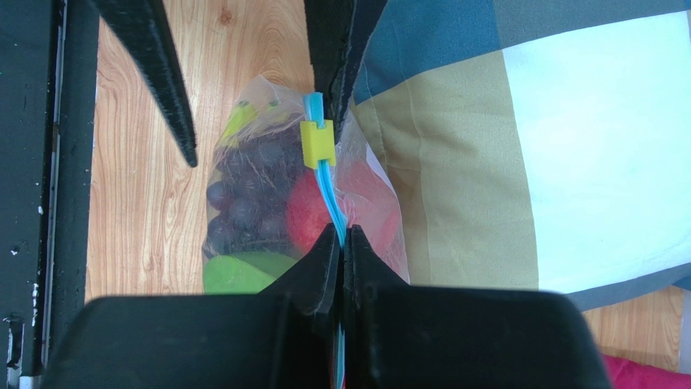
**Question:** I want to know how far the teal-blue zipper near (x=324, y=182) is from the camera. Answer in centimeters. Round it. Digits only.
**Answer:** 11

**Question:** distance camera the small yellow slider near (x=317, y=139)
Answer in centimeters. Round it. Digits only.
**Answer:** 10

